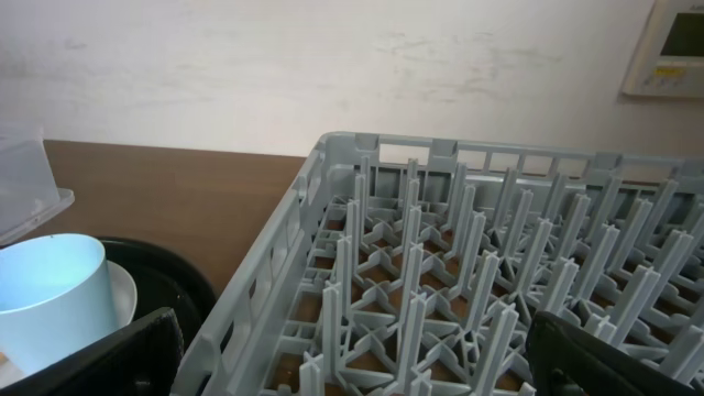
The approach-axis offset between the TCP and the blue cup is four inches.
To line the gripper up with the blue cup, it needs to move seven inches to the left.
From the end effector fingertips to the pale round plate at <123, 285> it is twelve inches.
